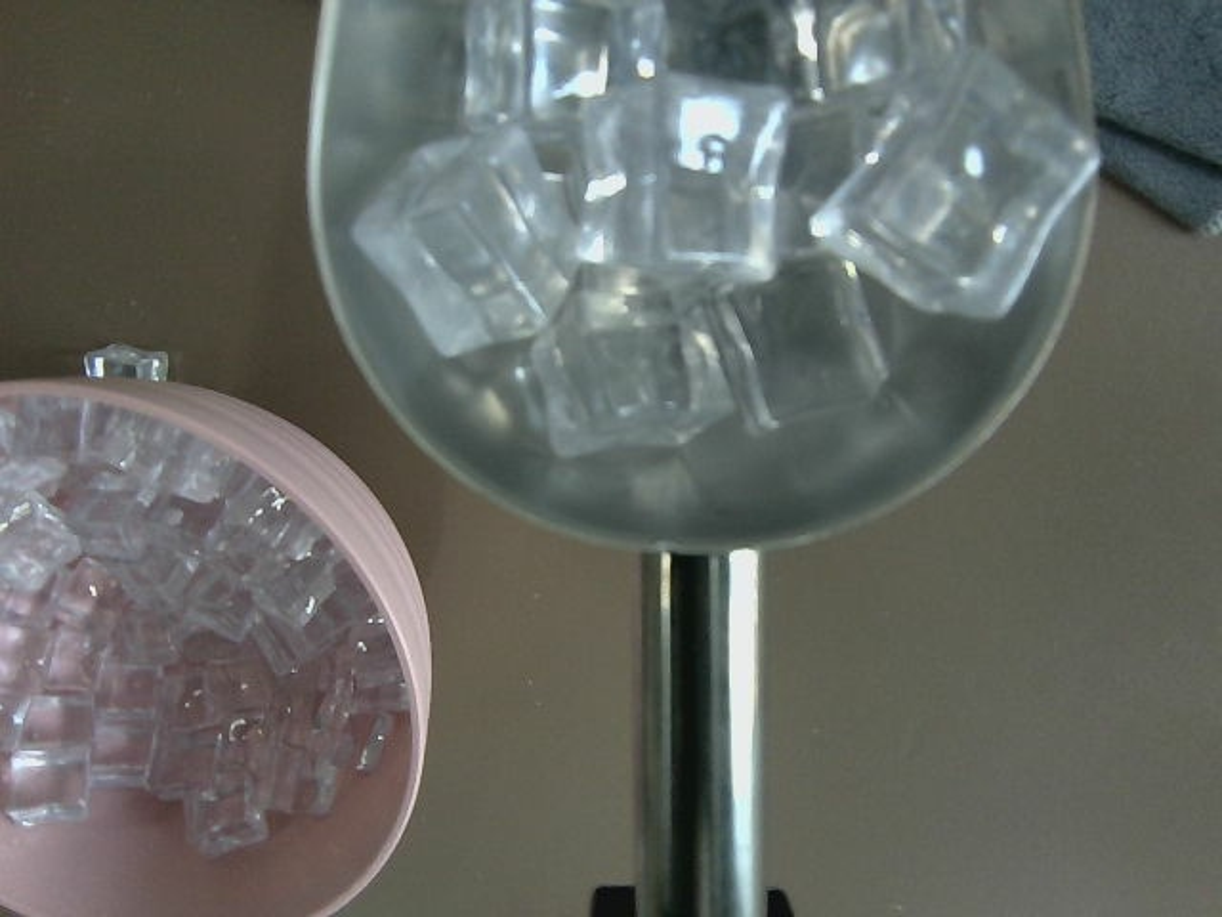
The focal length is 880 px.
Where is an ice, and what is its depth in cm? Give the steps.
Location: (948, 211)
Endpoints: (893, 289), (1028, 88)
Span in the image = √((1028 − 893)² + (289 − 88)²) = 242 px
Physical span ≈ 3.2 cm
Distance from the camera = focal length × physical span / span in the image = 880 × 3.2 / 242 = 11.6 cm
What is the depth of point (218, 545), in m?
0.291
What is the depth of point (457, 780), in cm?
38.6
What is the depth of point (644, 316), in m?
0.113
